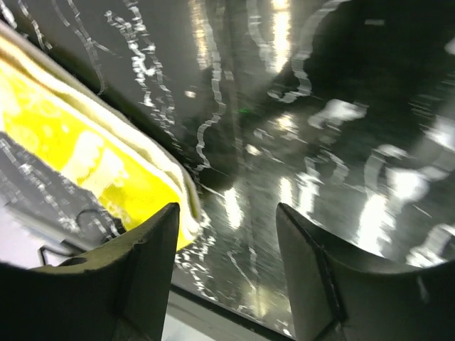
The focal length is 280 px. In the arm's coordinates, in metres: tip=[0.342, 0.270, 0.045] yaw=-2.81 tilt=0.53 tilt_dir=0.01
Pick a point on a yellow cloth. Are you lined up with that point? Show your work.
Yellow cloth: pixel (43, 123)
Going straight down, the gripper lands at: (257, 169)
Offset right in the picture ≈ -0.190 m
Offset up in the picture ≈ -0.008 m (measured in the arm's xy plane; from this camera angle, the point appears above the landing spot)
Picture right, in the arm's axes = (cos(yaw), sin(yaw)) = (cos(-2.81), sin(-2.81)) = (-0.946, -0.326)
Picture up, in the arm's axes = (-sin(yaw), cos(yaw)) = (0.326, -0.946)
Move = offset right · picture right + offset up · picture up = -0.190 · (-0.946, -0.326) + (-0.008) · (0.326, -0.946) = (0.177, 0.070) m
New position = tip + move = (0.342, 0.270) + (0.177, 0.070) = (0.519, 0.340) m
Length of the move = √(0.177² + 0.070²) = 0.190 m
Lined up (within 0.02 m)? 0.190 ≥ 0.02, so no
